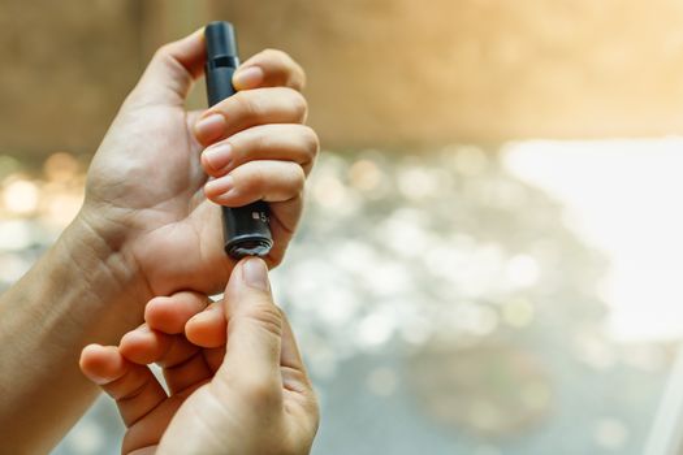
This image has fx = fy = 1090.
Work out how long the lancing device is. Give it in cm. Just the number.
10.2
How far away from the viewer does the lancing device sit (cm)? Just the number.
49.9
